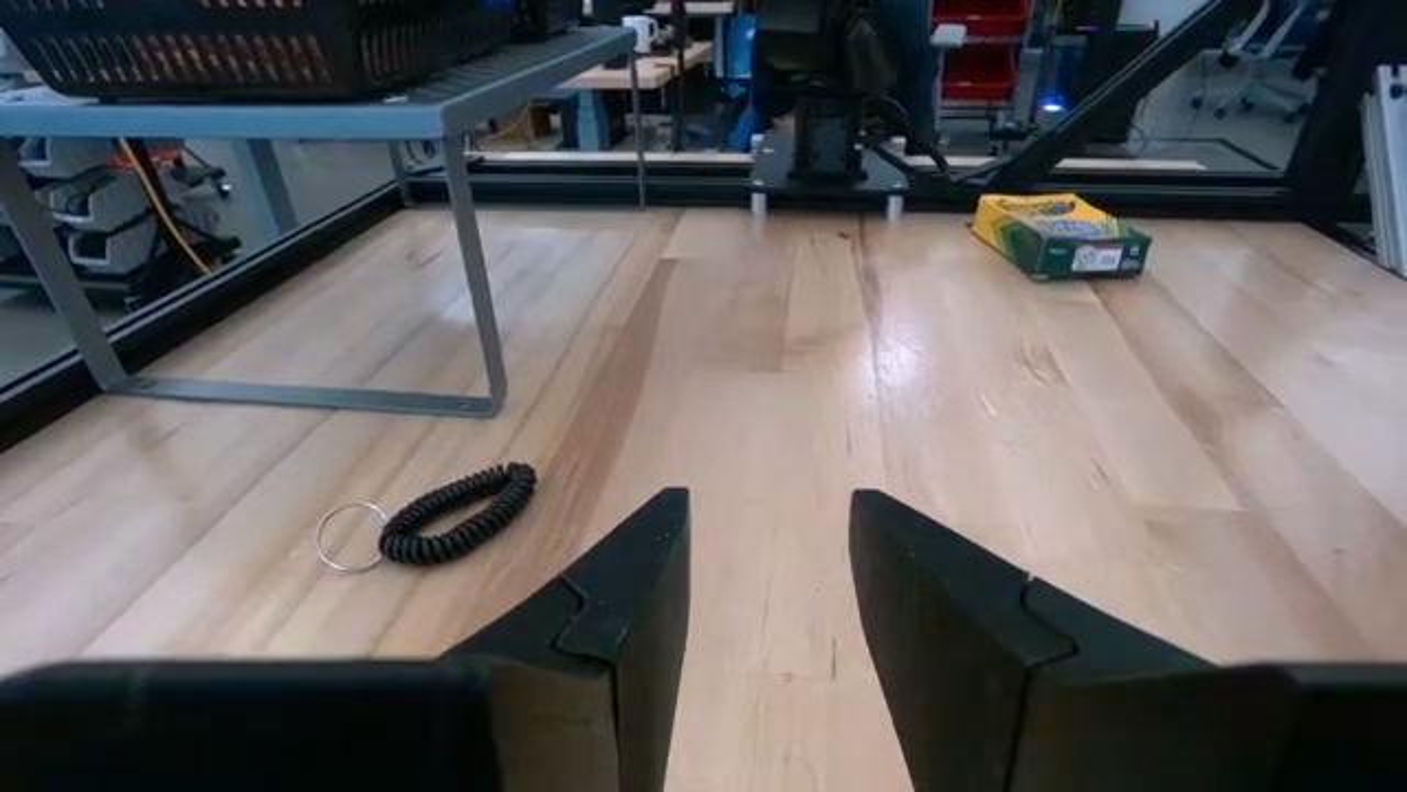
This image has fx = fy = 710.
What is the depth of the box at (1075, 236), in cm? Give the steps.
True size ≈ 10.5 cm
Endpoints: (979, 236), (1148, 236)
Size in pixels = 1148 - 979 = 169 px
Depth = focal length · true size / size in pixels = 710 · 10.5 / 169 = 44.1 cm
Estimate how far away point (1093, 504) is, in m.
0.270
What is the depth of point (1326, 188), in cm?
51.6
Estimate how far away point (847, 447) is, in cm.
30.5
